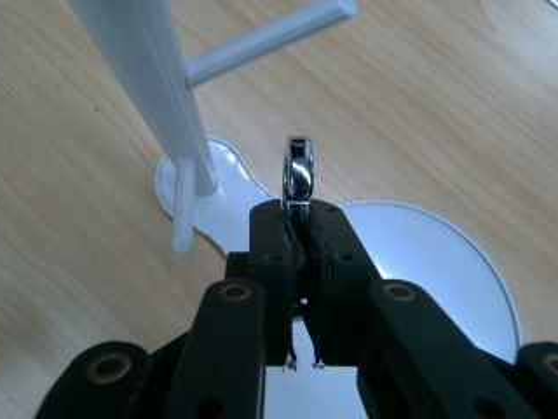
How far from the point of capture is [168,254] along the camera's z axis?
23.8 centimetres

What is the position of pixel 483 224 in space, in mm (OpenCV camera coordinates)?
(135, 10, 256)

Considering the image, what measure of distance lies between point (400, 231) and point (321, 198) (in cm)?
5.3

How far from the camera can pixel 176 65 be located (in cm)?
10.6

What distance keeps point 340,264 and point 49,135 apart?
0.803 ft

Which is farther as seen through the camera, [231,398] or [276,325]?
[276,325]

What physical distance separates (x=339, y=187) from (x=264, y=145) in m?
0.057

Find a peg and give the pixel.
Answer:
(267, 39)

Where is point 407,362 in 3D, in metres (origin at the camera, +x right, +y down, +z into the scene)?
(0.019, 0.023, 0.057)

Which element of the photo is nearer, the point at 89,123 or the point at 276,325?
the point at 276,325

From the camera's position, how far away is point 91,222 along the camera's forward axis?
0.781ft

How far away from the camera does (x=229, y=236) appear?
23.1cm

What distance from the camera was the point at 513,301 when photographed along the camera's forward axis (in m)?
0.248

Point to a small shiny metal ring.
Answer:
(299, 171)

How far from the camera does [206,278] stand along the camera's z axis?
0.237 metres

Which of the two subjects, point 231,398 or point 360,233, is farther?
point 360,233

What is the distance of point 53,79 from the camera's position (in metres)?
0.253

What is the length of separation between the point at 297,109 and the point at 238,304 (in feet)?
0.695

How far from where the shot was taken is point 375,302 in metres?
0.070
